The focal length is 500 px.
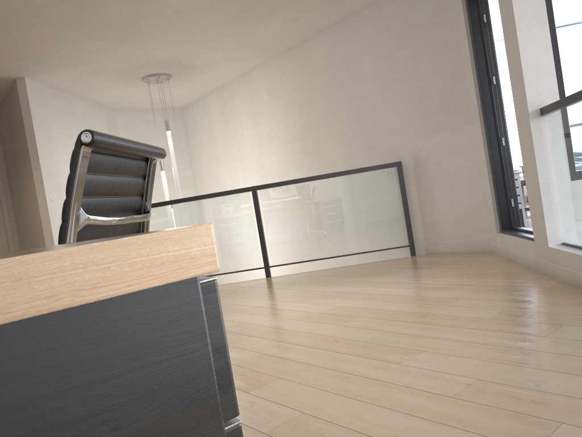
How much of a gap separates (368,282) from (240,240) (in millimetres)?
1788

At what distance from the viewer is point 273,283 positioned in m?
4.98

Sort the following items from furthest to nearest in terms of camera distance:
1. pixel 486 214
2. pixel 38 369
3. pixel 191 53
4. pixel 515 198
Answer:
pixel 191 53 → pixel 486 214 → pixel 515 198 → pixel 38 369

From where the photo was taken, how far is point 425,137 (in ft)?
16.6

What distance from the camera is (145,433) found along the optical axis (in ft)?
1.24

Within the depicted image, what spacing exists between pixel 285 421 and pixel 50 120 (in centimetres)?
571

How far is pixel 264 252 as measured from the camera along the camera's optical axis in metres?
5.45

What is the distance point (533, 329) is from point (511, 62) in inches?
77.3

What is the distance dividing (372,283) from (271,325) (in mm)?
1180

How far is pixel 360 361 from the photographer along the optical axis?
2281 millimetres

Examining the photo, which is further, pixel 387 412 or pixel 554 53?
pixel 554 53

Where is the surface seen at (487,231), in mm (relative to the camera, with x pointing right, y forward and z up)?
(1835, 4696, -119)

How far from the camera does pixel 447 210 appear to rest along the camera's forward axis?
4998 mm

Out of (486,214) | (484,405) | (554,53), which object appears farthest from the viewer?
(486,214)

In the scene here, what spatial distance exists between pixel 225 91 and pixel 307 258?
3.51 metres

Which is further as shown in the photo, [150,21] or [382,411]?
[150,21]

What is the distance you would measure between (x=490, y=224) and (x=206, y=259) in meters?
4.59

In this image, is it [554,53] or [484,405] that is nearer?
[484,405]

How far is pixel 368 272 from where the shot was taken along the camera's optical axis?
4719mm

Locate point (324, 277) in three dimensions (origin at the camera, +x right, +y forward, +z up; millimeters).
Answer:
(317, 4811, -567)

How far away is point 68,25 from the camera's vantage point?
4649 millimetres

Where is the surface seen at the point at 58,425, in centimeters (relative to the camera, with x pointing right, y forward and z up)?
(-16, 34, -14)

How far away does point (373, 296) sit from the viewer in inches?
142
